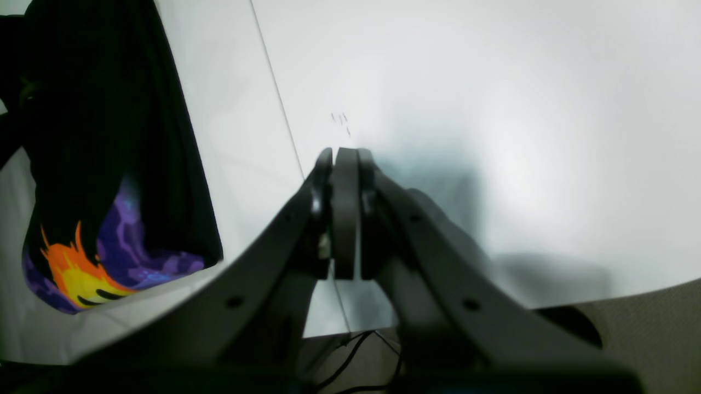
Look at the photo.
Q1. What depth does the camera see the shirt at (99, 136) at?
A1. 23.2 centimeters.

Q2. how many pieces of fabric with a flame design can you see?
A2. there is one.

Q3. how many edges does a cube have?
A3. 12 edges

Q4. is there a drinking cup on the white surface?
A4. no, there isn't

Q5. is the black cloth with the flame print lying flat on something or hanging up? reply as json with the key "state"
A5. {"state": "lying flat"}

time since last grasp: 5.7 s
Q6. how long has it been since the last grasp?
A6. 5.7 s

